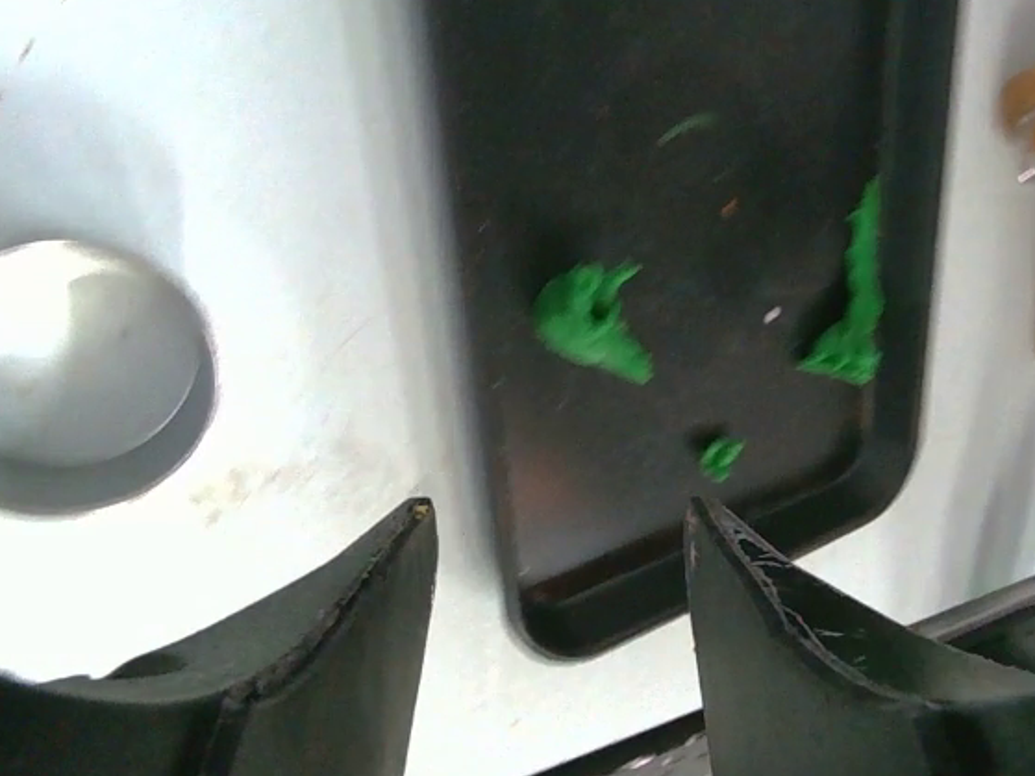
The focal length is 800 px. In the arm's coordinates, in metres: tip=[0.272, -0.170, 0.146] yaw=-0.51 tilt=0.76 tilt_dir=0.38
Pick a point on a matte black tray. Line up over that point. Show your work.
Matte black tray: pixel (615, 84)
Going straight down, the gripper lands at: (344, 358)
Gap right in the picture ≈ 0.104 m
Gap up in the picture ≈ 0.088 m
Picture right, in the arm's axes = (cos(yaw), sin(yaw)) = (cos(-0.51), sin(-0.51)) = (0.873, -0.488)
Picture up, in the arm's axes = (-sin(yaw), cos(yaw)) = (0.488, 0.873)
Move = gap right × picture right + gap up × picture up = 0.104 × (0.873, -0.488) + 0.088 × (0.488, 0.873) = (0.134, 0.026) m
New position = tip + move = (0.272, -0.170) + (0.134, 0.026) = (0.406, -0.144) m
Distance to move = √(0.134² + 0.026²) = 0.136 m
Already lined up (within 0.02 m)? 0.136 ≥ 0.02, so no
